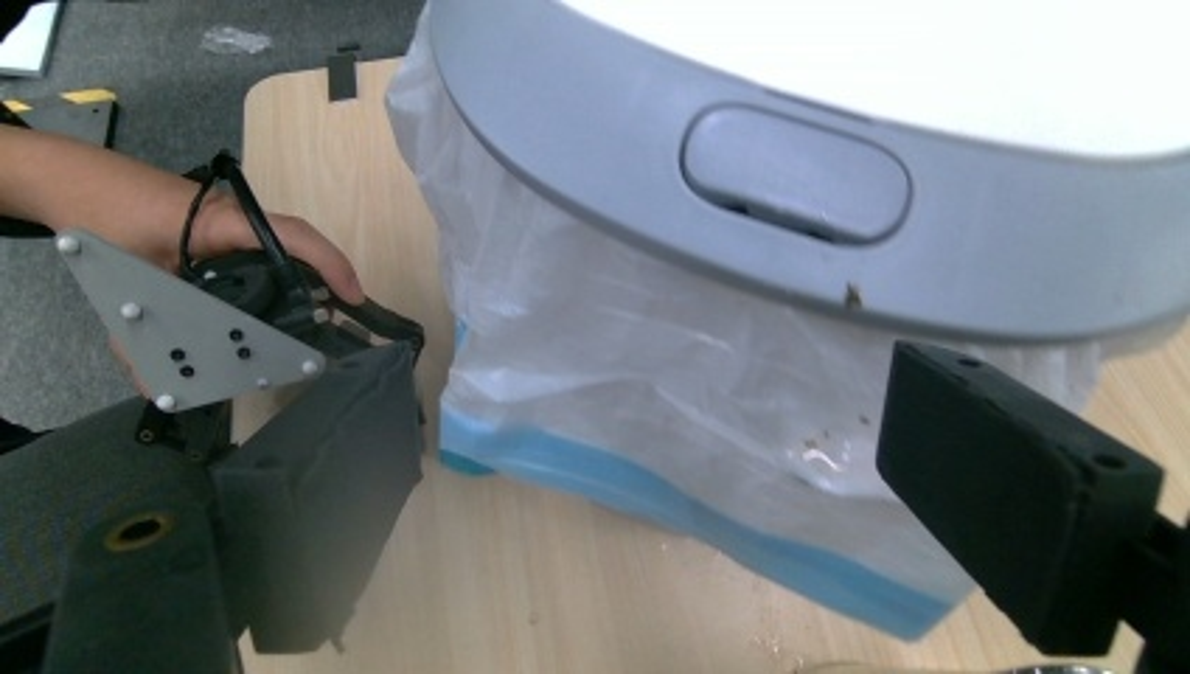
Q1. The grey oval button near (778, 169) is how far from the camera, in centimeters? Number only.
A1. 11.0

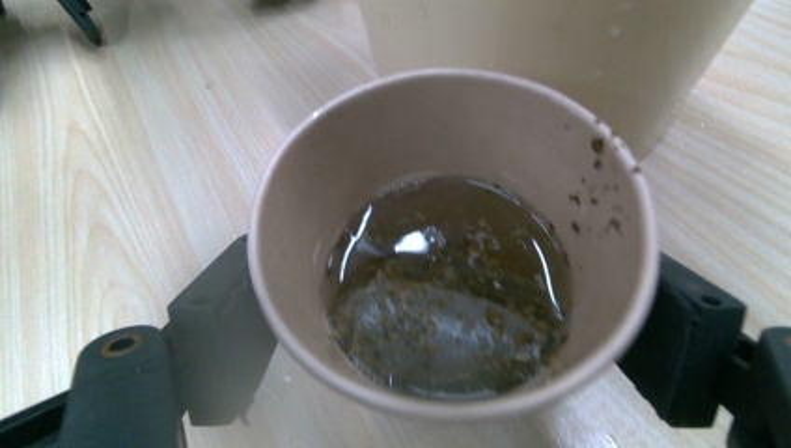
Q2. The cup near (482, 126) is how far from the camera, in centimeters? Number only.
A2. 10.1

